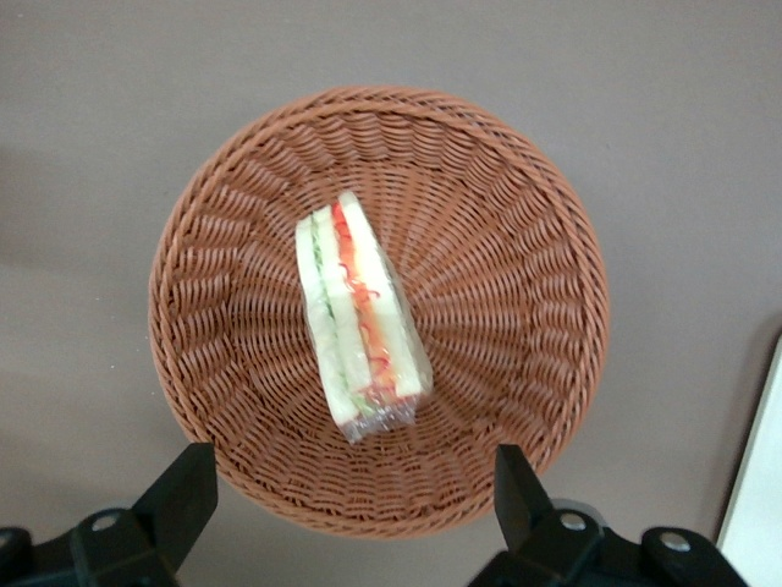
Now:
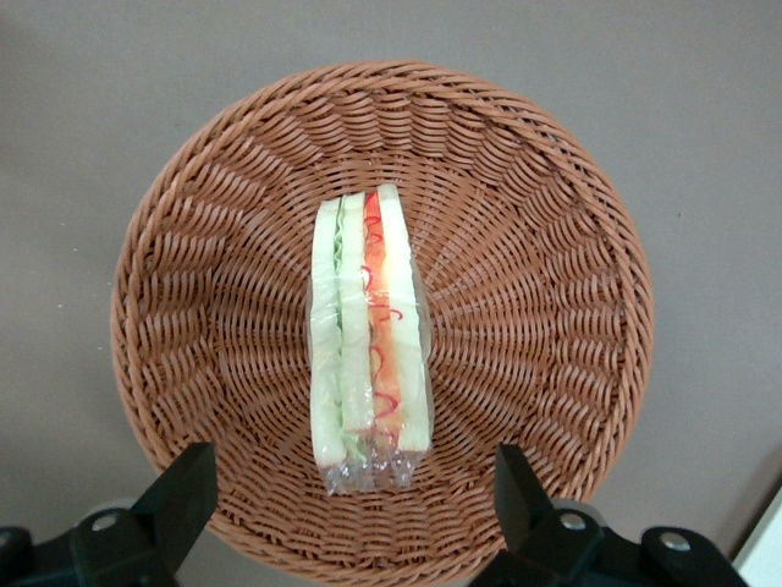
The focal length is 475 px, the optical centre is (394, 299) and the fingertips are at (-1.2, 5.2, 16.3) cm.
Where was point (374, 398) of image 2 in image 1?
[369, 362]
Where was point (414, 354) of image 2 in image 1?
[394, 320]
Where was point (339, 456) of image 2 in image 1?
[352, 414]
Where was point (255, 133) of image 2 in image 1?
[228, 182]
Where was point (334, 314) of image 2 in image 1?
[325, 307]
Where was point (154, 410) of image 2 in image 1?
[208, 428]
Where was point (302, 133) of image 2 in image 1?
[266, 171]
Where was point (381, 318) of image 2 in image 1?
[363, 300]
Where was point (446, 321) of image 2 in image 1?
[428, 292]
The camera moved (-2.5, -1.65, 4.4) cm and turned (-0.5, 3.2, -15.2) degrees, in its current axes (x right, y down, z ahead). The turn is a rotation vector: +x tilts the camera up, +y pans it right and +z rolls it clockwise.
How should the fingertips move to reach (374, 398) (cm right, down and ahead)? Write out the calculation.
Same point in image 1: (369, 362)
Lens distortion: small
Without the rotation = (369, 362) rotated by (0.5, -3.2, 15.2) degrees = (327, 346)
Parallax in y = 346 - 398 = -52 px
Pixels from centre = 346 - 299 = 47 px
Depth = (focal length · move down - pixels from centre · move ahead) / parallax = (475 · (-1.65) - 47 · 4.4) / (-52) = (-783.75 - 206.8) / (-52) = -990.55 / (-52) = 19.0 cm
Right of the camera = (x - centre x) · depth / focal length = (374 - 394) · 19.0 / 475 = -0.8 cm
Down from the camera = (y - centre y) · depth / focal length = (398 - 299) · 19.0 / 475 = 4.0 cm
From the fingertips = (right, down, depth) - fingertips = (-0.8, 4.0, 19.0) - (-1.2, 5.2, 16.3) = (0.4, -1.2, 2.7) cm
Would the fingertips close on that exact spot? no
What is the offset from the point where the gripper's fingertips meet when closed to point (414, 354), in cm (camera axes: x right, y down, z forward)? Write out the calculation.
Same point in image 1: (394, 320)
Lens distortion: small
Without the rotation = (394, 320) rotated by (0.5, -3.2, 15.2) degrees = (363, 312)
Parallax in x = 363 - 414 = -51 px
Pixels from centre = 363 - 394 = -31 px
Depth = (focal length · move right - pixels from centre · move ahead) / parallax = (475 · (-2.5) - (-31) · 4.4) / (-51) = (-1187.5 - (-136.4)) / (-51) = -1051.1 / (-51) = 20.6 cm
Right of the camera = (x - centre x) · depth / focal length = (414 - 394) · 20.6 / 475 = 0.9 cm
Down from the camera = (y - centre y) · depth / focal length = (354 - 299) · 20.6 / 475 = 2.4 cm
From the fingertips = (right, down, depth) - fingertips = (0.9, 2.4, 20.6) - (-1.2, 5.2, 16.3) = (2.1, -2.8, 4.3) cm
Would the fingertips close on that exact spot? no
